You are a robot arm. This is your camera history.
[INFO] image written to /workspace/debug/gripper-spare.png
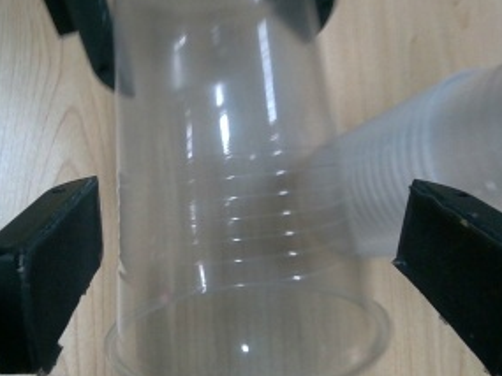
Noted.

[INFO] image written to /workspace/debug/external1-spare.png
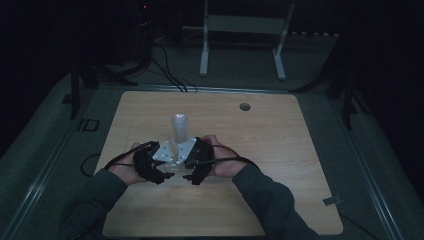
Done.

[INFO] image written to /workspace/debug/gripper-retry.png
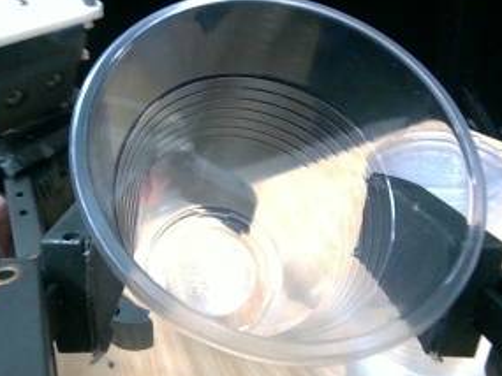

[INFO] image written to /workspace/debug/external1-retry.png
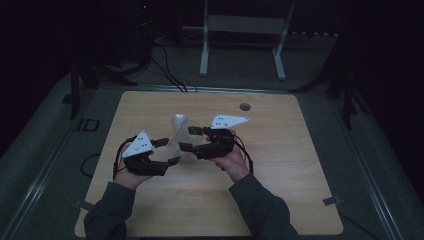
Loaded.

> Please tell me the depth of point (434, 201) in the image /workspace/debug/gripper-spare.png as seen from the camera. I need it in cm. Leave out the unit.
8.7
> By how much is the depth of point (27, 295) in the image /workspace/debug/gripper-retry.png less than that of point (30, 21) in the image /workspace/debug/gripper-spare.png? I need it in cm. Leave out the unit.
12.8
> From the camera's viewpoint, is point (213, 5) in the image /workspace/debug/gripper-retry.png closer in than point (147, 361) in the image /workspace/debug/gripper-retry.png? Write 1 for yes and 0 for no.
1
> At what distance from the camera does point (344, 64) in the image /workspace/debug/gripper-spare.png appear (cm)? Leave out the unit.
25.4
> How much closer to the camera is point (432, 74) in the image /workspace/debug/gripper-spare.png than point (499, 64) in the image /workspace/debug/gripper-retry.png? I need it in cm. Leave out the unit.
97.9
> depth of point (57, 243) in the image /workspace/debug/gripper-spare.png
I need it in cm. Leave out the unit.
6.9
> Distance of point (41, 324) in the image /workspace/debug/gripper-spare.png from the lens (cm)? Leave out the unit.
6.4
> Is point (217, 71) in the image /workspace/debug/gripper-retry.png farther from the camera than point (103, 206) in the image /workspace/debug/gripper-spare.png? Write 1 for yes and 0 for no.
0
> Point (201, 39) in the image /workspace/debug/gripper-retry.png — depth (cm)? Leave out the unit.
9.2
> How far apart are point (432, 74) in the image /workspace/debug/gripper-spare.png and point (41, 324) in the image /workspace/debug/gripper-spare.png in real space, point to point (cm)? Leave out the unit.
29.2
